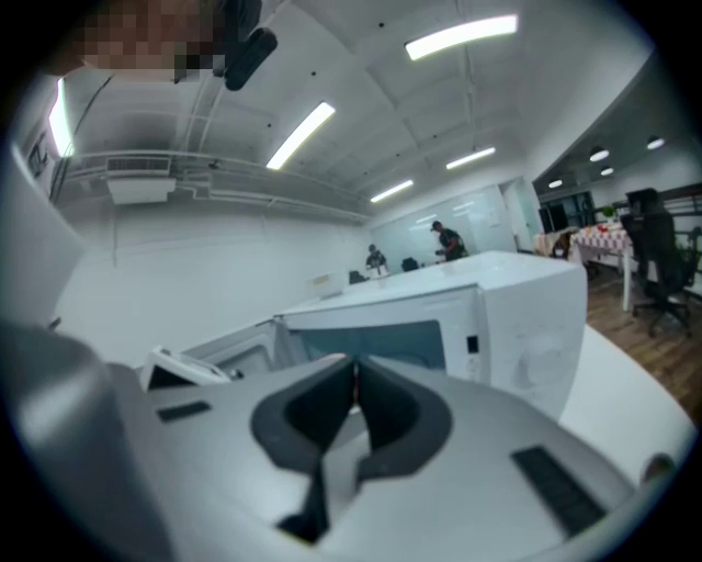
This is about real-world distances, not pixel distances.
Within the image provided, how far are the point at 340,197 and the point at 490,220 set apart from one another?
175.89 inches

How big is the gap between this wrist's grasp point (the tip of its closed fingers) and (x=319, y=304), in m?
0.192

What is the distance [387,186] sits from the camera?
5125 mm

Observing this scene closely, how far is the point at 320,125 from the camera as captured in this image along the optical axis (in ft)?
7.977

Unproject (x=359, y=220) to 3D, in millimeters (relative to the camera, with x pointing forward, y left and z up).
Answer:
(5881, -201, 2084)

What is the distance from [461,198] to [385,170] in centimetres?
236.1

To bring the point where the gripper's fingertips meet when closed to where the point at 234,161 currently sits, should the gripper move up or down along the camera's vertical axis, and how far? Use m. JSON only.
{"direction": "up", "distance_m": 1.726}

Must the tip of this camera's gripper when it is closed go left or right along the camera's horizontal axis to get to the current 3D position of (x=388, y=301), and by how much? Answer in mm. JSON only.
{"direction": "right", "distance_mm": 47}

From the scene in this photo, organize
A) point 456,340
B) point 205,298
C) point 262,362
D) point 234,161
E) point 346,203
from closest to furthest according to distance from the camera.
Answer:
point 456,340, point 262,362, point 234,161, point 205,298, point 346,203

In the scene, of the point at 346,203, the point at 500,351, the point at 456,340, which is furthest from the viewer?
the point at 346,203

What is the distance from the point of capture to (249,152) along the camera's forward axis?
233.8 centimetres

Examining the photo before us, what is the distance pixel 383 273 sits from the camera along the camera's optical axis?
4.074m

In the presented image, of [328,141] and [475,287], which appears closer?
[475,287]

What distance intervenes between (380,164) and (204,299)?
515.6 centimetres

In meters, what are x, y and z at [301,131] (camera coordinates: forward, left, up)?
(1.524, 0.621, 1.718)

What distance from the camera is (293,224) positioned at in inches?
144.56

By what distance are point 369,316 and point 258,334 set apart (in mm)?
208

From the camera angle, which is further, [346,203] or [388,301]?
[346,203]

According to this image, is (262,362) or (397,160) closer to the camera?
(262,362)

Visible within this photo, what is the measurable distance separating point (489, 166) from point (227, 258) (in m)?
6.749

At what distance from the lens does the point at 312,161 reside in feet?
11.207

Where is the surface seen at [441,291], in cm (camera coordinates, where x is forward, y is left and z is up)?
(15.4, -8.8, -1.5)

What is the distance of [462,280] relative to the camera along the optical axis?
0.158 m

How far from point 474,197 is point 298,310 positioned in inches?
217.75

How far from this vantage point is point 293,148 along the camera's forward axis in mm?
1766

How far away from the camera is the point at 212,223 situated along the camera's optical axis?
2.308 metres

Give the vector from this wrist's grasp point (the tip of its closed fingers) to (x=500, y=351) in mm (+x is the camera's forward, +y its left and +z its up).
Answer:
(2, -136, -13)
